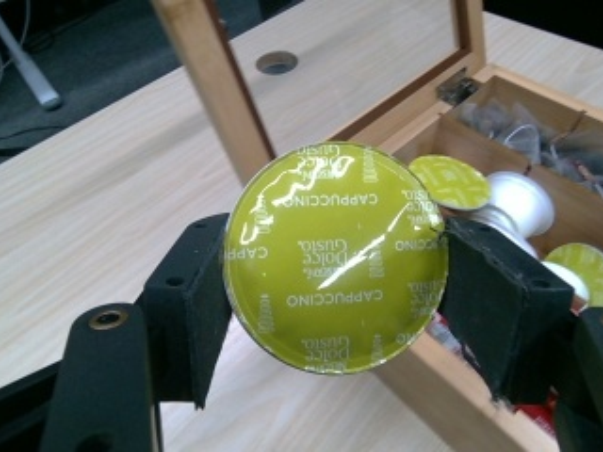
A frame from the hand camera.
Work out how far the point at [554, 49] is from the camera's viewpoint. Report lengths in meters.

0.458 meters

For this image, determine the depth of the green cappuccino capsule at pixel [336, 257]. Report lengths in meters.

0.082 meters

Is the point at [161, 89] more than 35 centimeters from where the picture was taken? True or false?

true

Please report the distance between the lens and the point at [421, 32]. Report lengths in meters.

0.314 meters

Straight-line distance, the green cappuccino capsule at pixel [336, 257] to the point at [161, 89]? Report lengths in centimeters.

45.2 centimeters

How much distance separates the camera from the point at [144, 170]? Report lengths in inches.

15.4 inches

